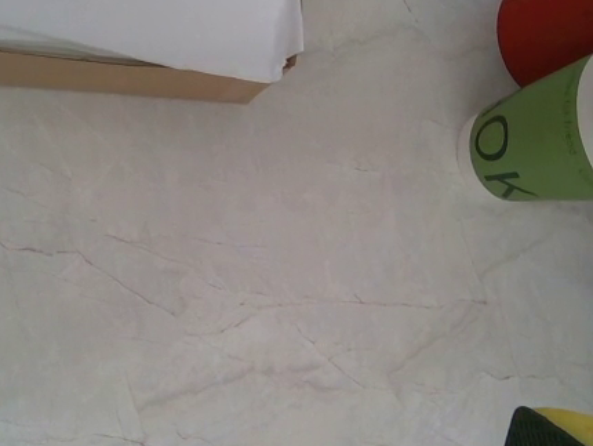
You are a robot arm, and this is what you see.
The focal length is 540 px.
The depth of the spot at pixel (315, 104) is 326 millimetres.
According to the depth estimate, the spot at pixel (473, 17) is 387 millimetres from the camera.
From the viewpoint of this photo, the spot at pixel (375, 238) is 338 millimetres away.
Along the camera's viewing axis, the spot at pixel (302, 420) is 308 millimetres out.
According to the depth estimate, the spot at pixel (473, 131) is 359 millimetres from the camera.
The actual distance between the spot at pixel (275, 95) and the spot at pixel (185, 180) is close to 74 millimetres.
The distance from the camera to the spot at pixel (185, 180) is 287 millimetres.
